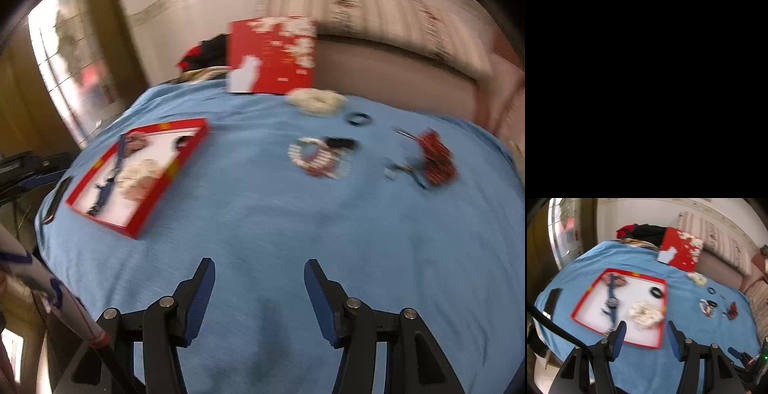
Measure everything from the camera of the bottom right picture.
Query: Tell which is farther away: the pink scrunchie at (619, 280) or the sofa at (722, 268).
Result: the sofa
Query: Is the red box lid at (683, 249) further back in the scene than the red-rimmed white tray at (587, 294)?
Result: yes
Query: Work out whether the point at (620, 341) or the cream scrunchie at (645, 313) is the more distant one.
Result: the cream scrunchie at (645, 313)
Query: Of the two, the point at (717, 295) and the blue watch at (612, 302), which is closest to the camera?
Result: the blue watch at (612, 302)
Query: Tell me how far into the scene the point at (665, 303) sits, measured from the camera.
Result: 289 millimeters
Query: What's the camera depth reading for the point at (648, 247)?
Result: 586 millimeters
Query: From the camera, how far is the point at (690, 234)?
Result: 426 millimeters
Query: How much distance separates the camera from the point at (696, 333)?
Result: 266 millimeters
